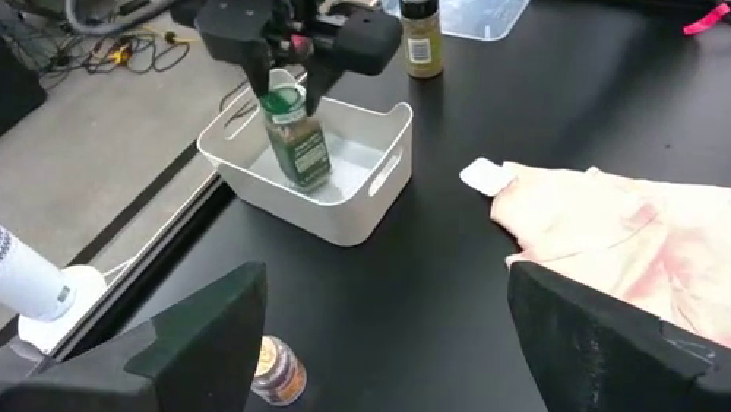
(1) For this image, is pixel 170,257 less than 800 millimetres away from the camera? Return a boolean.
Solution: true
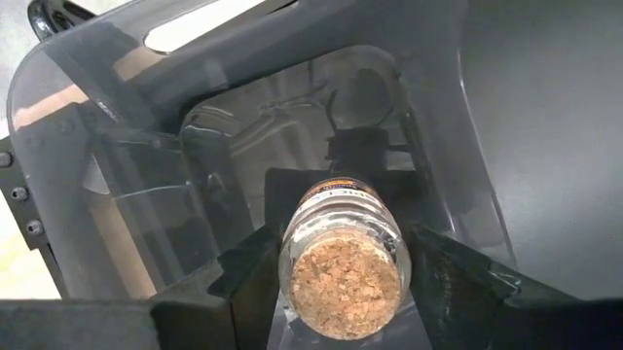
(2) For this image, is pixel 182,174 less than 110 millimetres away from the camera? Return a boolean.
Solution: false
